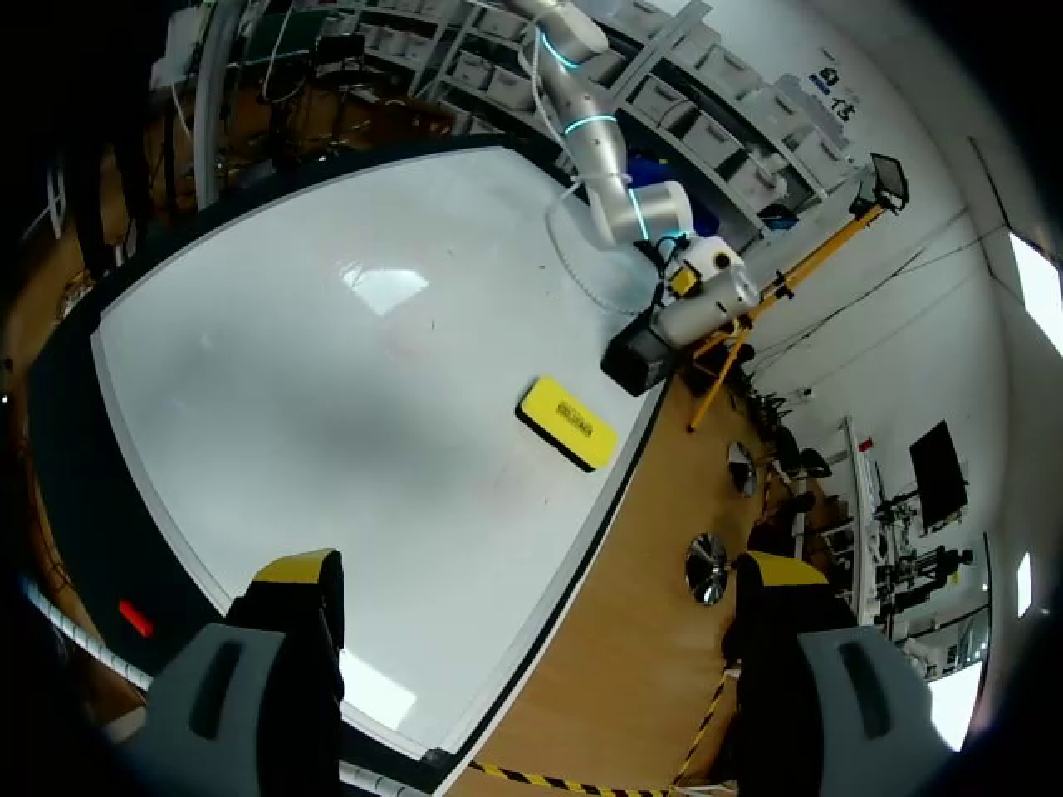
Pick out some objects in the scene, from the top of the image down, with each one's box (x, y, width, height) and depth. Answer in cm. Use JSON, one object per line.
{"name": "white storage bin", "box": [438, 101, 34, 35], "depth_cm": 165.7}
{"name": "white storage bin", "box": [683, 113, 58, 56], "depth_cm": 123.2}
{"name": "white storage bin", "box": [727, 159, 60, 54], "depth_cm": 126.8}
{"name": "yellow whiteboard eraser", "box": [517, 377, 99, 95], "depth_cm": 35.7}

